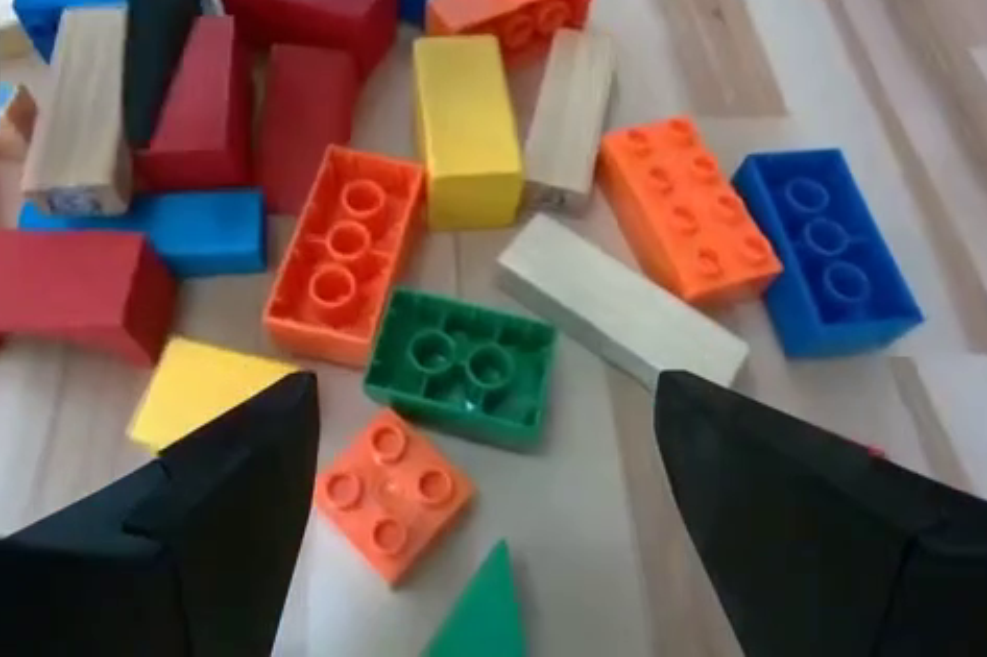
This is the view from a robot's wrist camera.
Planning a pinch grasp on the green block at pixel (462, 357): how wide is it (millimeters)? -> It measures about 48 millimeters.
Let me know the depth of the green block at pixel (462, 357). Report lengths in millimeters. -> It's roughly 191 millimeters from the lens.
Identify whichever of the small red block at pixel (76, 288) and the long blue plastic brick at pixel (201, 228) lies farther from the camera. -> Farther: the long blue plastic brick
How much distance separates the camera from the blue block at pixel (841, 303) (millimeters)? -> I'd estimate 196 millimeters.
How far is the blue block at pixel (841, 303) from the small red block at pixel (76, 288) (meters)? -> 0.217 meters
